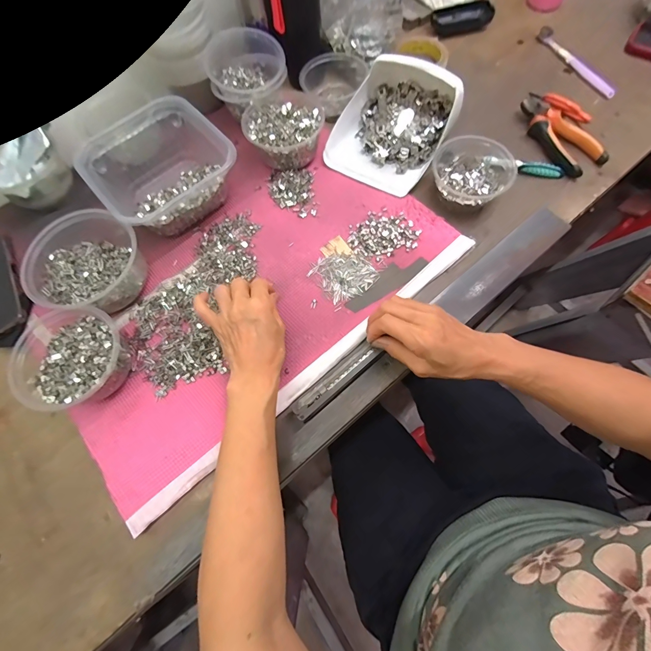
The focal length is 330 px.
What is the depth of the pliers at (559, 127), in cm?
50.4
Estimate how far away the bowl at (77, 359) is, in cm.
38.5
